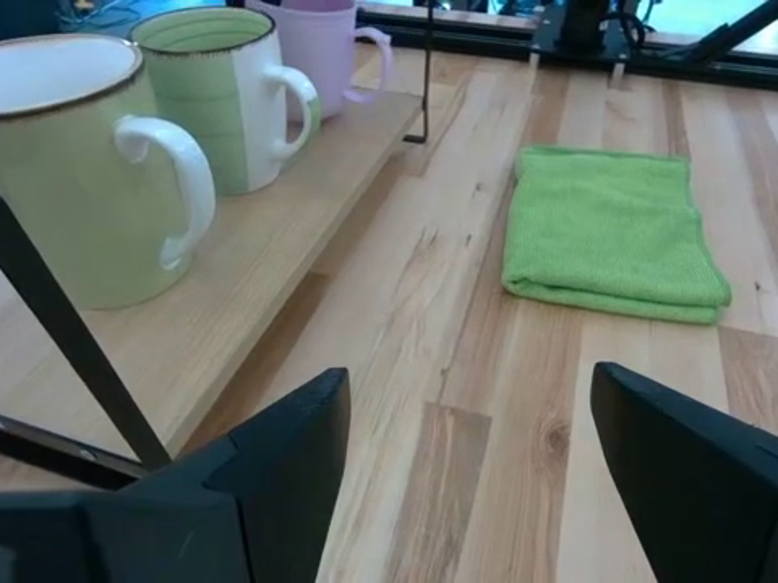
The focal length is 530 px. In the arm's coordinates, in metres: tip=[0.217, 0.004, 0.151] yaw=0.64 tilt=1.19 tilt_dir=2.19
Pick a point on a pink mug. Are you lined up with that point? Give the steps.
Pink mug: pixel (305, 46)
Going straight down, the gripper lands: below the image
Offset right in the image ≈ -0.098 m
Offset up in the image ≈ 0.354 m
Image right, in the arm's axes = (cos(yaw), sin(yaw)) = (cos(0.64), sin(0.64)) = (0.802, 0.597)
Image up, in the arm's axes = (-sin(yaw), cos(yaw)) = (-0.597, 0.802)
Move = offset right × image right + offset up × image up = -0.098 × (0.802, 0.597) + 0.354 × (-0.597, 0.802) = (-0.290, 0.225) m
Target = tip + move = (0.217, 0.004) + (-0.290, 0.225) = (-0.073, 0.229) m
Distance to move = √((-0.290)² + 0.225²) = 0.367 m
Lined up (within 0.02 m)? 0.367 ≥ 0.02, so no
